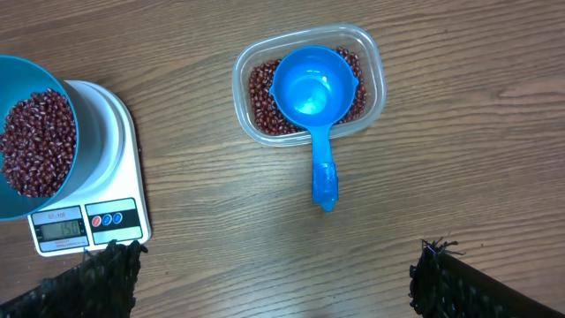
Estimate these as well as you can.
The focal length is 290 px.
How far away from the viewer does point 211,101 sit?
The depth is 38.1 cm.
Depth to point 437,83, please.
Estimated at 36.7 cm.
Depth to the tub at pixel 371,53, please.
Close to 30.2 cm.
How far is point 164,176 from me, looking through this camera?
It's 38.2 cm away.
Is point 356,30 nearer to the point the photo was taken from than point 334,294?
yep
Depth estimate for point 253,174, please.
Around 37.6 cm.
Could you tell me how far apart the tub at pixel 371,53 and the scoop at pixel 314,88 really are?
I'd say 7.3 cm.
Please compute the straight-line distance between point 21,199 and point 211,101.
Best guess: 24.9 cm.
